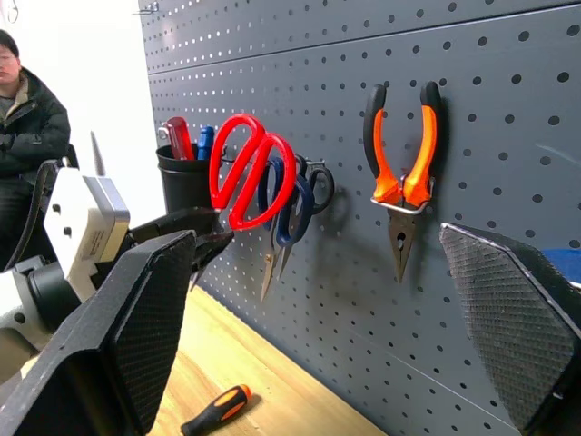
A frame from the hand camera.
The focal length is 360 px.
Distance of pixel <262, 90> from camera < 90 cm? (yes/no) yes
Distance of pixel <374, 222> from camera < 70 cm? (yes/no) yes
Distance of pixel <418, 56> from camera < 50 cm? (yes/no) yes
Distance of pixel <424, 337> from camera < 75 cm? (yes/no) yes
Distance of pixel <165, 412> from camera < 62 cm? (yes/no) yes
Distance of pixel <167, 60> from camera < 150 cm? (yes/no) yes
What depth does the camera see pixel <437, 409> at? Reply in plain English. Approximately 34 cm.
